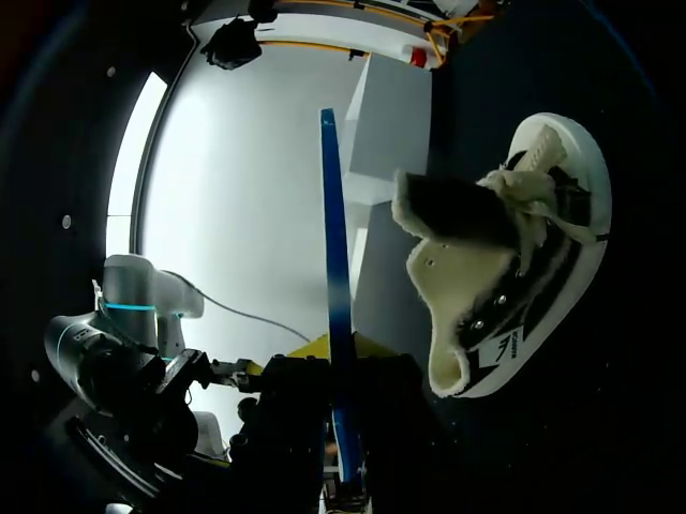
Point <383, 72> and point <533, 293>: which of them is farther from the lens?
point <383, 72>
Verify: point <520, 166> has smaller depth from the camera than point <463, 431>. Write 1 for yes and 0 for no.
1
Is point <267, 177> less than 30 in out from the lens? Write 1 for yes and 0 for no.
0
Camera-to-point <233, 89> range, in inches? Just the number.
51.3
